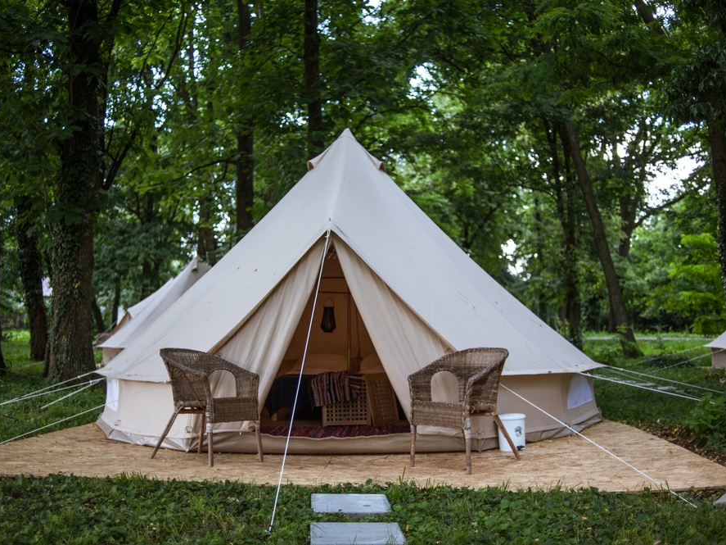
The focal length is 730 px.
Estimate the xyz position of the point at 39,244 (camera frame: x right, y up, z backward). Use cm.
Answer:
(-436, 38, -979)

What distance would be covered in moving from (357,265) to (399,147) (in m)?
6.63

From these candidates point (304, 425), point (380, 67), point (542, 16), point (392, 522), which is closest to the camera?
point (392, 522)

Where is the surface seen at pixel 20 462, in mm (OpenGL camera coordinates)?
(-2351, -1305, -4986)

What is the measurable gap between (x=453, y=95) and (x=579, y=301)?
462cm

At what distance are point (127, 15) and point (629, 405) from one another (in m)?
7.58

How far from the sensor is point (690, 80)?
20.9 ft

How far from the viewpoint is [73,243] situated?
8.81m

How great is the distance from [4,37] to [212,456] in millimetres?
5132

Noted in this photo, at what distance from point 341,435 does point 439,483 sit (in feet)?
5.44

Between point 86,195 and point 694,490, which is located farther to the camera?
point 86,195

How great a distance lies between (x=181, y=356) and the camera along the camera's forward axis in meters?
5.39

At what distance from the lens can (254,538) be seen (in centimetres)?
337

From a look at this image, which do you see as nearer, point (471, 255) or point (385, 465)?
point (385, 465)

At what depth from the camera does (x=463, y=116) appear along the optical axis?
532 inches

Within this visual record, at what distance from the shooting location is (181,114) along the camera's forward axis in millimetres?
12897

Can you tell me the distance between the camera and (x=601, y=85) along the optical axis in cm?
931

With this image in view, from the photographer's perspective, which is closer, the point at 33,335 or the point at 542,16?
the point at 542,16

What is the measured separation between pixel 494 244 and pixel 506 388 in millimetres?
12328

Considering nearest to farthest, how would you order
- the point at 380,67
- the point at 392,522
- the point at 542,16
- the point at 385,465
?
the point at 392,522 < the point at 385,465 < the point at 542,16 < the point at 380,67

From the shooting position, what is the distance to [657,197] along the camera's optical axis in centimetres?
2188

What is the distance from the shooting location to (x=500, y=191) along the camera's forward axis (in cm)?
1545

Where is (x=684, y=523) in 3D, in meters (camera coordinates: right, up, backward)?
(1.54, -1.20, -3.51)
